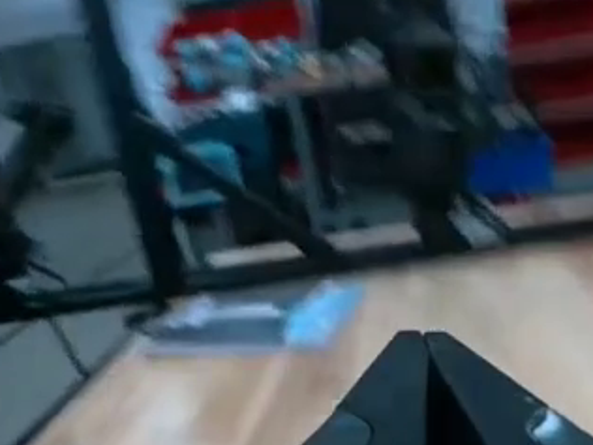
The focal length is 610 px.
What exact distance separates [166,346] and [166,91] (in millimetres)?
2359

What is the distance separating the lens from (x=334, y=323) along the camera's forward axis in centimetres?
61.4

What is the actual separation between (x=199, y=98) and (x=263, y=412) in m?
2.387

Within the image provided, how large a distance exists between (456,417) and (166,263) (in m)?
0.760

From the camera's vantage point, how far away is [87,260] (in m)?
3.119

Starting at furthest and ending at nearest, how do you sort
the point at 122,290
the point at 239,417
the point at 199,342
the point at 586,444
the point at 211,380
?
the point at 122,290, the point at 199,342, the point at 211,380, the point at 239,417, the point at 586,444

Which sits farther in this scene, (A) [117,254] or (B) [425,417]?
(A) [117,254]

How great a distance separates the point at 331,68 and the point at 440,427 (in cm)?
259.9

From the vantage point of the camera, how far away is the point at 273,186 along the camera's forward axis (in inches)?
104.21

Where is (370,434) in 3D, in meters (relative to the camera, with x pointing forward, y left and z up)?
(0.065, -0.008, -0.023)

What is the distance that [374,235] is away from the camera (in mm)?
876

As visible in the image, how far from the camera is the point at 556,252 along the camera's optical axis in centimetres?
68.5

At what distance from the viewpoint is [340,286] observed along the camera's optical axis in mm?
725

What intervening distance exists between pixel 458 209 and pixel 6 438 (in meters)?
0.544

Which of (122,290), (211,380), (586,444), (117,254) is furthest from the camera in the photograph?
(117,254)

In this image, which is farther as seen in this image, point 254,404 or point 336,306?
point 336,306

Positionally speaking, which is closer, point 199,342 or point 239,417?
point 239,417

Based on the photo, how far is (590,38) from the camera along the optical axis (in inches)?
111.12

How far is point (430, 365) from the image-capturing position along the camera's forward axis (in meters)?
0.086

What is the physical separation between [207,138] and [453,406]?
265.0 centimetres

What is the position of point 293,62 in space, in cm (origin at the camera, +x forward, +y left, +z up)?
(298.1, 0.4, 76.5)

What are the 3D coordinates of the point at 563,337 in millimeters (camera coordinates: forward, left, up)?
(492, -228, -97)

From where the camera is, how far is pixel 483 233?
0.755 m
